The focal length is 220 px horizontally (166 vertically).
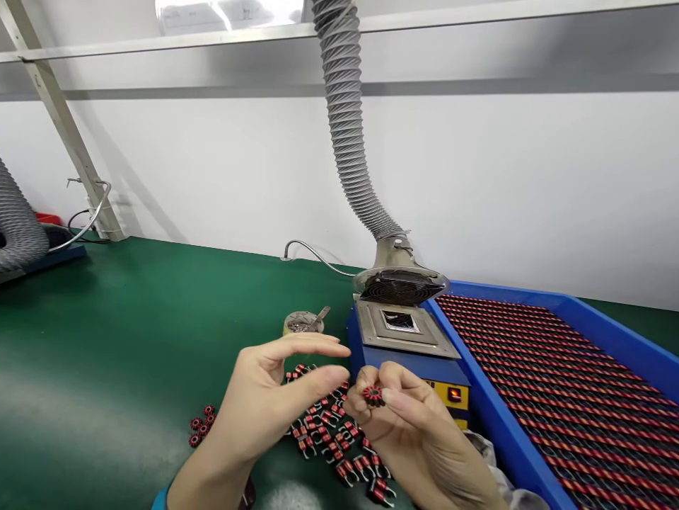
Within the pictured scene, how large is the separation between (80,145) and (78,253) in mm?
478

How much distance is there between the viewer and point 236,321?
0.771m

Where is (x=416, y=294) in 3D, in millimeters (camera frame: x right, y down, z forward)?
(145, 104, 505)

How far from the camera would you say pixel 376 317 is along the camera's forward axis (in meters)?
0.448

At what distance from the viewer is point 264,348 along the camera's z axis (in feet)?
0.526

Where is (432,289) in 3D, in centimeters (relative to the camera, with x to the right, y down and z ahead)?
(16.8, 8.9, 49.1)

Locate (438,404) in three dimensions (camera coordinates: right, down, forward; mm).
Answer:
(72, 155, 201)

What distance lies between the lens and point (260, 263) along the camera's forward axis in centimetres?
84.4

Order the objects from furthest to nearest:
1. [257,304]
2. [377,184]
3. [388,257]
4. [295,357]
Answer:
[257,304] > [377,184] > [388,257] > [295,357]

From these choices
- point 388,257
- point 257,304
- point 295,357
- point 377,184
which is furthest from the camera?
point 257,304

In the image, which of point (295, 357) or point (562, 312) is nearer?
point (295, 357)

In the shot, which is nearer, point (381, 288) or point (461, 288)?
point (381, 288)

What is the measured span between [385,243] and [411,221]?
0.794 feet

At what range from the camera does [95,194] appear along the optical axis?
0.606 meters

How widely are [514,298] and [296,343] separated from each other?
779 millimetres

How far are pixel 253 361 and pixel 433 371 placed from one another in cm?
33.0

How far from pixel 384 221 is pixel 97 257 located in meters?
1.050

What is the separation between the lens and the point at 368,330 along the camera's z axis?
16.45 inches

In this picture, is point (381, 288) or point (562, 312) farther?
point (562, 312)

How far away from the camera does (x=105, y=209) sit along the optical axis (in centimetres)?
65.2

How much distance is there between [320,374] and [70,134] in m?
1.042

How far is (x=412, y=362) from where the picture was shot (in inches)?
15.43

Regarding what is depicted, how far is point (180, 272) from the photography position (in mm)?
798
